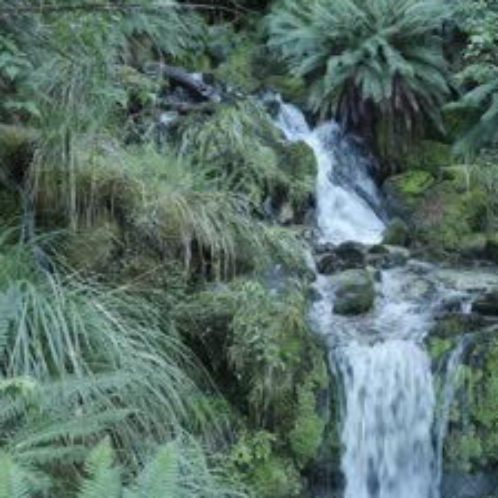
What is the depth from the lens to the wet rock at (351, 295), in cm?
569.9
